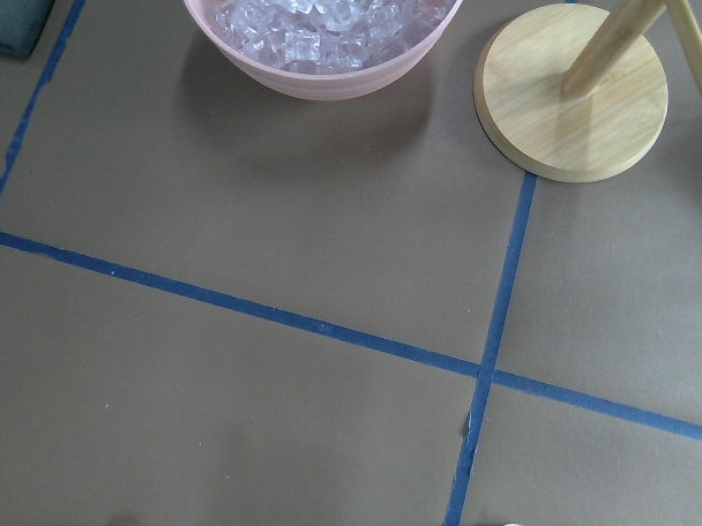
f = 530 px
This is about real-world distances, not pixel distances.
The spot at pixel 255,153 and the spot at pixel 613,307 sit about 29.4cm from each other.
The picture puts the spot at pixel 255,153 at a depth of 41.9cm.
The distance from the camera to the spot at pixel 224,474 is 37.5cm.
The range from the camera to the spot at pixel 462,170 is 41.5cm.
